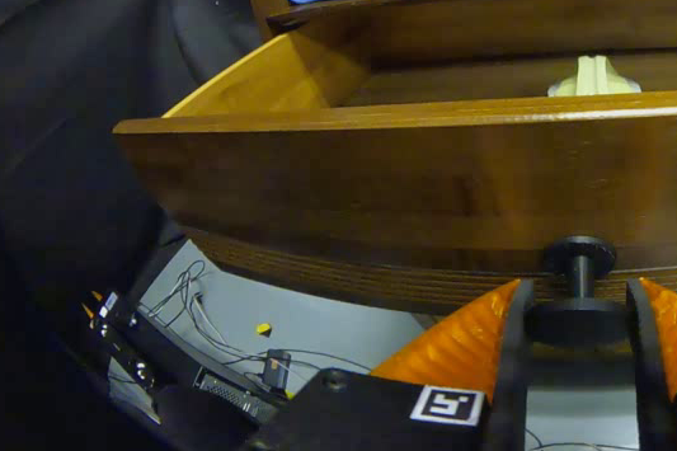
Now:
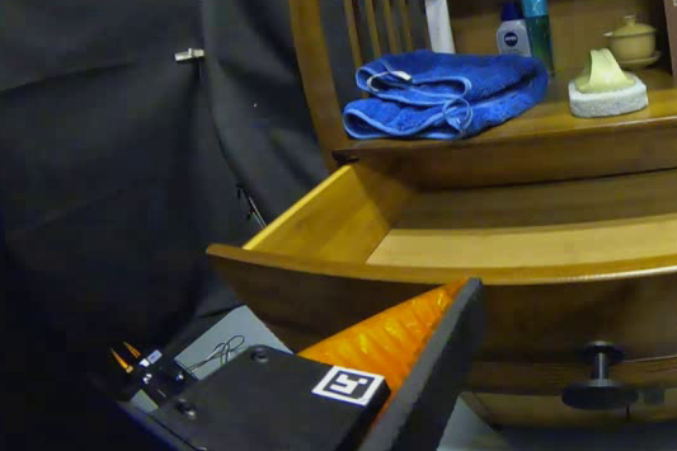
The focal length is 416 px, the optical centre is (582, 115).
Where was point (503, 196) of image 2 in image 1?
[464, 73]
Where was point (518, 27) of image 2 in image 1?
out of view
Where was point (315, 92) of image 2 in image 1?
out of view
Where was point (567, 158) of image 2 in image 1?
[541, 31]
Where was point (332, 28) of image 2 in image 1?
out of view
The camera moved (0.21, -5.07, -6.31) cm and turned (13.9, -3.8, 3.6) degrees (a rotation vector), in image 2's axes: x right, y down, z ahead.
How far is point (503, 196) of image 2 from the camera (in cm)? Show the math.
In image 1: (464, 73)
Lens distortion: too large to triangulate
Depth by eye ≈ 47.2 cm
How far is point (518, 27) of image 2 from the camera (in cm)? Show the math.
In image 1: out of view, so can't triangulate
Depth by eye ≈ 61.3 cm
